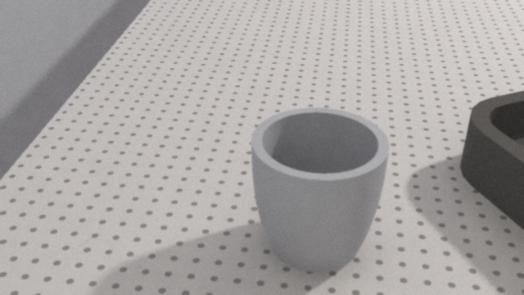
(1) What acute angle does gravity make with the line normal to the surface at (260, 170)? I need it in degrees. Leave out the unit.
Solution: 89
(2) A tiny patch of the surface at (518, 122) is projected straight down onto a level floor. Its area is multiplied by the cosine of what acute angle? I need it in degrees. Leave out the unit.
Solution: 90
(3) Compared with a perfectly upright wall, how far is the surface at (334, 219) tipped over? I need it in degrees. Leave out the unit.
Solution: 5
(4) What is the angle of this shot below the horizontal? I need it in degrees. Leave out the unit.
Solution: 32
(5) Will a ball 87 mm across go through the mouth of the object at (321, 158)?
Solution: No.
